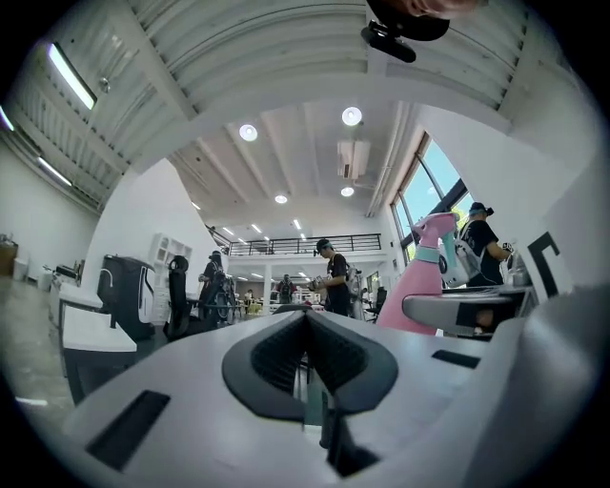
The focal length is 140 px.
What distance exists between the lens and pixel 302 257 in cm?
654.0

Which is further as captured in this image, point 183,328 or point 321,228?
point 321,228

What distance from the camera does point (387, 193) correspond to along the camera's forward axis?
5.074 meters

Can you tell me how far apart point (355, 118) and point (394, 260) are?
4.997 meters

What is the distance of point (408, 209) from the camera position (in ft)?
14.302

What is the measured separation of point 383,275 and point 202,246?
717.1 cm

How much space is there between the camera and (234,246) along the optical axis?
305.18 inches

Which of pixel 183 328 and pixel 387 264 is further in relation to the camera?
pixel 387 264

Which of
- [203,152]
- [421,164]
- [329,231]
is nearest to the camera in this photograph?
[421,164]

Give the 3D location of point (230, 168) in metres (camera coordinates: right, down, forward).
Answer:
(-3.352, -3.364, 5.751)

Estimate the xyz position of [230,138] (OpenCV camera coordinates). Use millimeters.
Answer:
(-2799, -3941, 4451)

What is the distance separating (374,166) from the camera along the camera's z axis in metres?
5.198

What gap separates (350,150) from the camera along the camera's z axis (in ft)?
13.634

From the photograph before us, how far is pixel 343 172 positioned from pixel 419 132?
2.753 meters

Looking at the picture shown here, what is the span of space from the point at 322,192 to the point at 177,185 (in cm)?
612.5

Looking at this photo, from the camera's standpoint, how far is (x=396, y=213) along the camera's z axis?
17.213ft

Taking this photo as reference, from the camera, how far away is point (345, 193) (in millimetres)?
5819
